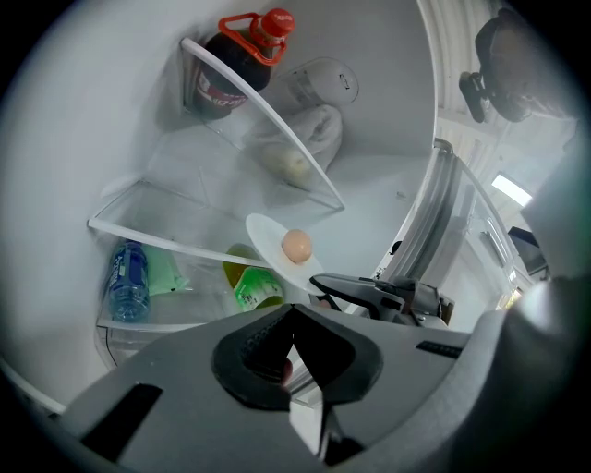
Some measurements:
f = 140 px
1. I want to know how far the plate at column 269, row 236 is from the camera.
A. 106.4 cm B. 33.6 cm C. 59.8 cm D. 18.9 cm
D. 18.9 cm
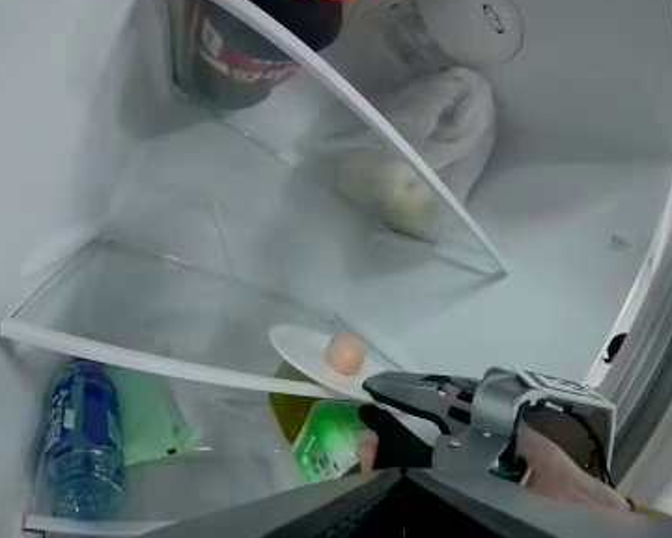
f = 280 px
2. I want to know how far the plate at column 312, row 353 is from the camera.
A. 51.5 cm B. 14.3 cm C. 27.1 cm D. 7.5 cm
C. 27.1 cm
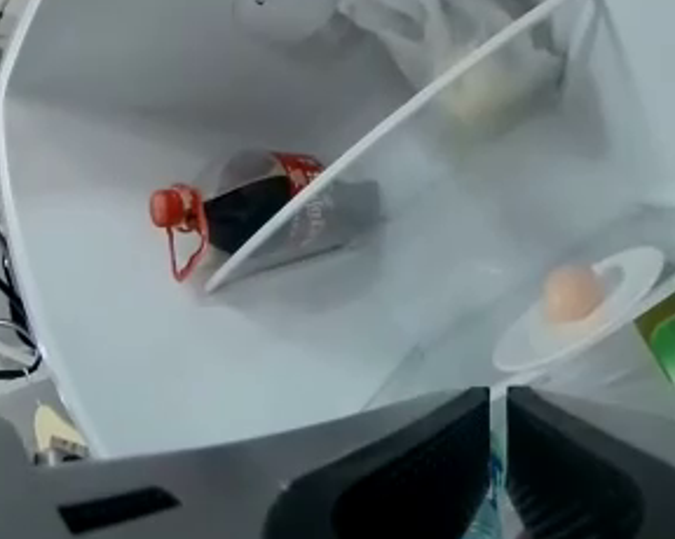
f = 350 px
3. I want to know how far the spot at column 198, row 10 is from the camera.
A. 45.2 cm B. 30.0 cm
B. 30.0 cm
